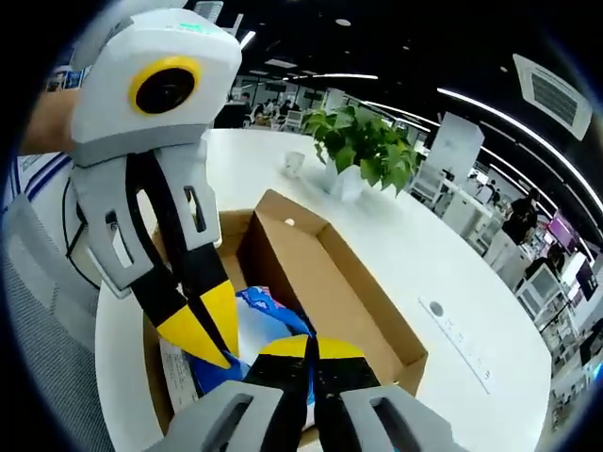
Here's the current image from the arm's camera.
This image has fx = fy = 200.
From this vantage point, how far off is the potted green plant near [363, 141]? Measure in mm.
476mm
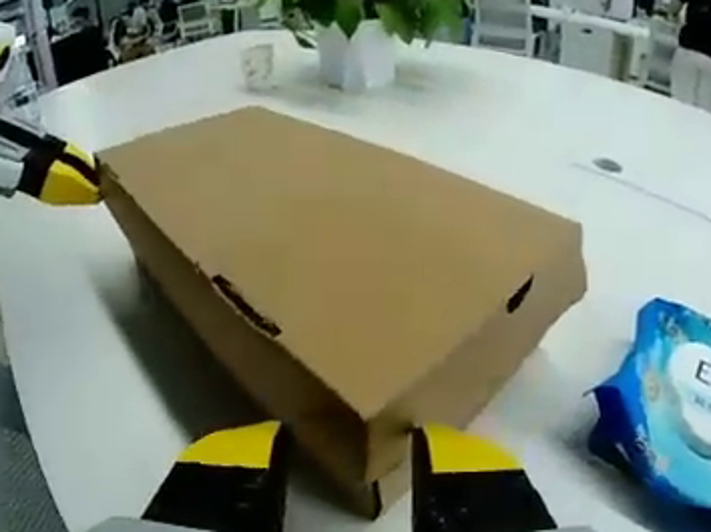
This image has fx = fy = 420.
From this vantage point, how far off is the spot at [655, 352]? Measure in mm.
190mm
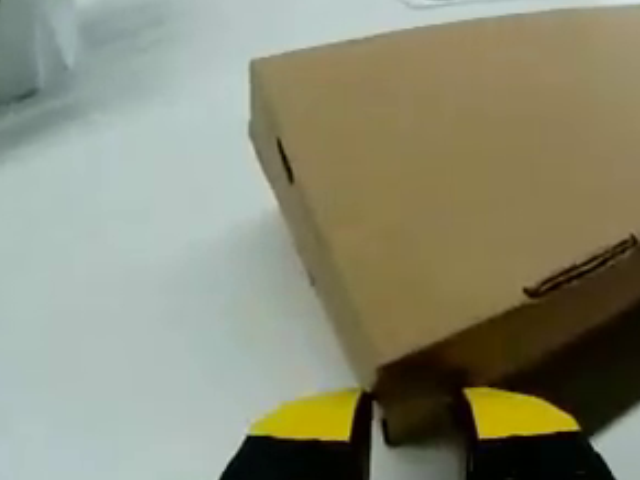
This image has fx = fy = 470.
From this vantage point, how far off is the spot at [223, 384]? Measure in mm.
201mm
